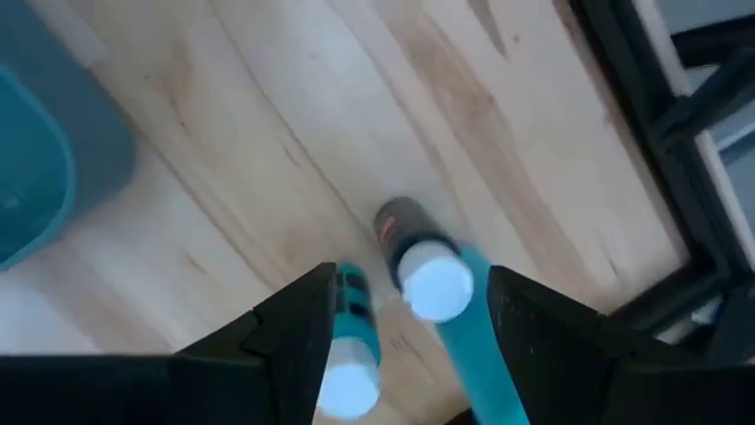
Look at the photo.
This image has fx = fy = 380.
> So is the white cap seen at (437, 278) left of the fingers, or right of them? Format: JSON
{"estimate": "right"}
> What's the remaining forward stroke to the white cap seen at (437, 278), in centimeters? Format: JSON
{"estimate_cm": 3.2}
